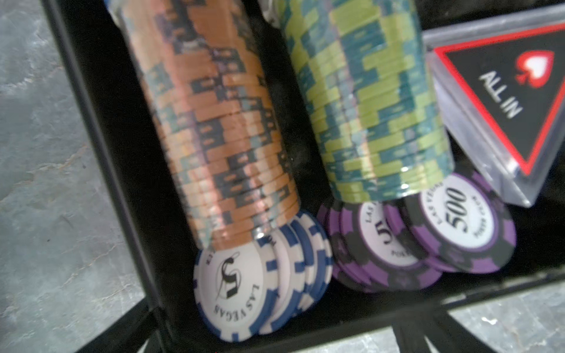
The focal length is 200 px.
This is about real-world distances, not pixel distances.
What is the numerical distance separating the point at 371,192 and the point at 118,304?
156 millimetres

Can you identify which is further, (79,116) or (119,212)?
(79,116)

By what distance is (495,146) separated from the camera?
7.2 cm

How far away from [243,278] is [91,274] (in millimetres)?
113

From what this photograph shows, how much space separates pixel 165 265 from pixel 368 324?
7.4cm

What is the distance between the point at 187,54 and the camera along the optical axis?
0.181 feet

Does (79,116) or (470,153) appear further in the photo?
(79,116)

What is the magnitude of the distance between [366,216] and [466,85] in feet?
0.195

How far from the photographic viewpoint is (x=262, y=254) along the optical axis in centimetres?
6.9

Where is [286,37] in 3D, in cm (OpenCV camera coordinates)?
(0.1, -4.1, 6.4)

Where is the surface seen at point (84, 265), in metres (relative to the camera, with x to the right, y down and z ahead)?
(-0.119, 0.053, 0.117)

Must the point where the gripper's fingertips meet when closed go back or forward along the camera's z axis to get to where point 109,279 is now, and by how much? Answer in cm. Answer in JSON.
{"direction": "forward", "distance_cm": 2.2}

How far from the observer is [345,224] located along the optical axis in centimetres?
6.9

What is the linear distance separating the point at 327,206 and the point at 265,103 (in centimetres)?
4.4

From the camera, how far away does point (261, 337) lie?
6.8 centimetres

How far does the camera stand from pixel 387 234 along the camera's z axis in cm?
6.7

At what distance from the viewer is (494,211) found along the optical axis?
0.066 m

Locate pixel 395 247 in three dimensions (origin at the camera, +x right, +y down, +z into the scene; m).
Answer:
(0.037, 0.024, 0.066)

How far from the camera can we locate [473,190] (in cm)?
6.7

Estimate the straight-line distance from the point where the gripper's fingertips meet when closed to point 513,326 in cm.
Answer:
13.2

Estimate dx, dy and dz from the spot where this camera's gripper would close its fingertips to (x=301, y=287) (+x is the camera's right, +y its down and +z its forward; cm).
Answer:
(0.5, -1.4, -2.9)

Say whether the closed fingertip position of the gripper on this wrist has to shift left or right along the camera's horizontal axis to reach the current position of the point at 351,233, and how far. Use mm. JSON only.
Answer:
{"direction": "right", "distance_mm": 23}

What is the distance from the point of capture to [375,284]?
67mm

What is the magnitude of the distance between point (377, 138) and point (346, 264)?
0.041 meters

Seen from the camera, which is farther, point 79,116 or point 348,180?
point 79,116
